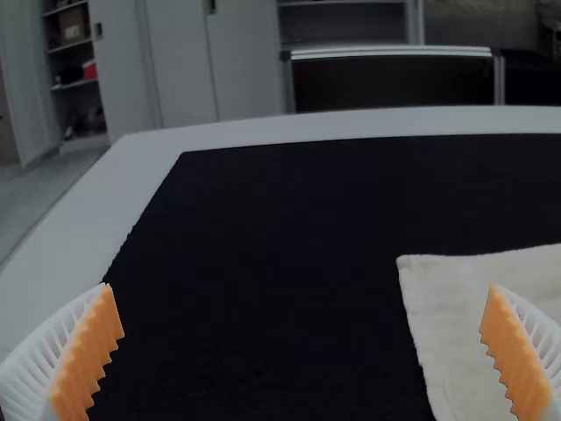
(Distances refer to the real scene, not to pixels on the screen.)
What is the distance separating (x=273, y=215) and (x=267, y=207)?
2.6cm

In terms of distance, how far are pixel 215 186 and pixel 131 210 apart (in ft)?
0.44

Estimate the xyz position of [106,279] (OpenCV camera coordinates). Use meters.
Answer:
(-0.228, 0.069, 0.507)

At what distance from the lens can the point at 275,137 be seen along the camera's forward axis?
94.8 centimetres

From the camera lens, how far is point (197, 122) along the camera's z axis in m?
3.67

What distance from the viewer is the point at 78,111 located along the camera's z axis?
4.01 meters

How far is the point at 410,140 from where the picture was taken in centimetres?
84.0

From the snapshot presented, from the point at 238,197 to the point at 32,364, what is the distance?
0.59 m

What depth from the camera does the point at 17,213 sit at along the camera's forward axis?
2669 millimetres

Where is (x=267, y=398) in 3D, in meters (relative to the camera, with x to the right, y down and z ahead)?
(-0.029, 0.135, 0.342)

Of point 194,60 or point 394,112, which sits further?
point 194,60

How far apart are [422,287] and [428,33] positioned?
12.659ft

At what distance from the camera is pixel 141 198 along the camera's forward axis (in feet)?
2.39

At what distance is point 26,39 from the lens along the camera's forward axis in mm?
3118

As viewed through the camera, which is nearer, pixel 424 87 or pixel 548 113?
pixel 548 113

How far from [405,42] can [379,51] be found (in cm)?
222.7

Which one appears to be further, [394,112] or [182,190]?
[394,112]

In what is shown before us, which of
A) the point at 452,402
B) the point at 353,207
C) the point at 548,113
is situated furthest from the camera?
the point at 548,113

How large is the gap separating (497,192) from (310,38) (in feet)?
11.23

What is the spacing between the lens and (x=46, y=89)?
352.4 cm

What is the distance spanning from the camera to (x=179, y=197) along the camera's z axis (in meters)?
0.69

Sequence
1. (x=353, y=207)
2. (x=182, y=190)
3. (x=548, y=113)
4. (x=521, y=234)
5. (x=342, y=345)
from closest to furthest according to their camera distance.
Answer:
(x=342, y=345) → (x=521, y=234) → (x=353, y=207) → (x=182, y=190) → (x=548, y=113)

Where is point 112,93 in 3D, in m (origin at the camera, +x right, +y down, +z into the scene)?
(-1.425, -0.926, 3.195)
